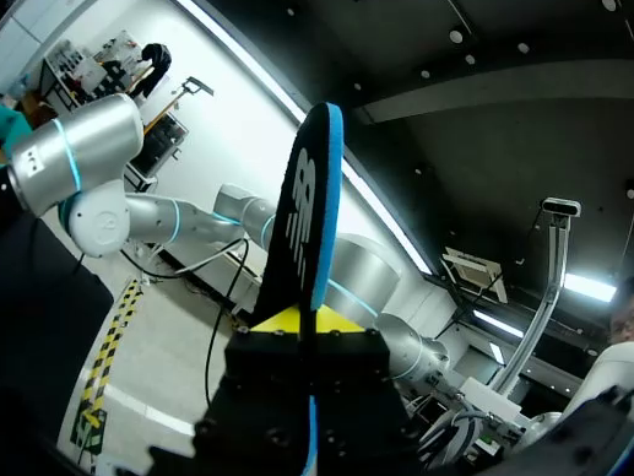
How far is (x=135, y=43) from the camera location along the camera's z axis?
196.2cm

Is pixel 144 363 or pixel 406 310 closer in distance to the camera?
pixel 144 363

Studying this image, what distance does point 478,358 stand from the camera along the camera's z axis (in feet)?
16.518

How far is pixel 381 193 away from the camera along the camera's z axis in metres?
3.394

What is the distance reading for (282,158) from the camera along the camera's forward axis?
3.098 metres

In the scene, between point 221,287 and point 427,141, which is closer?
point 427,141

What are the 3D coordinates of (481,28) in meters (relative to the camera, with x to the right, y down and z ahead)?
(1.268, -1.498, 1.137)

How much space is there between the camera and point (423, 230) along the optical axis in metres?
3.934

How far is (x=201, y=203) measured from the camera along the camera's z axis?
2.810 m

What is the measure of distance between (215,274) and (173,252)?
0.612 m

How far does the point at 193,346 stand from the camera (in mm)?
1964

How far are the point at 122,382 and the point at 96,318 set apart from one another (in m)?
1.013

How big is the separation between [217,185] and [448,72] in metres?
2.683

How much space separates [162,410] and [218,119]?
2.934 metres

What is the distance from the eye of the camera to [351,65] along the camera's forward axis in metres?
2.552

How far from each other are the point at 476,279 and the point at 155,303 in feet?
13.931

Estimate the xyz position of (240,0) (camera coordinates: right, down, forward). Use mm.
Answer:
(-918, -2909, 2072)

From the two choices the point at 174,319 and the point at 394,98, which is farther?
the point at 394,98

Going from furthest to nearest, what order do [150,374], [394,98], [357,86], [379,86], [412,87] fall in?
[357,86] → [379,86] → [394,98] → [412,87] → [150,374]

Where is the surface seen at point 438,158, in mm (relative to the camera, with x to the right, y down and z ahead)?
(1586, -988, 2976)

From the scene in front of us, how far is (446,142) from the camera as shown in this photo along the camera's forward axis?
2630mm

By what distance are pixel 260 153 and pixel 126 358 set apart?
8.538 feet

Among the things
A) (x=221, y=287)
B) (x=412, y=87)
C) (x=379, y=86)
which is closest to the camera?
(x=412, y=87)
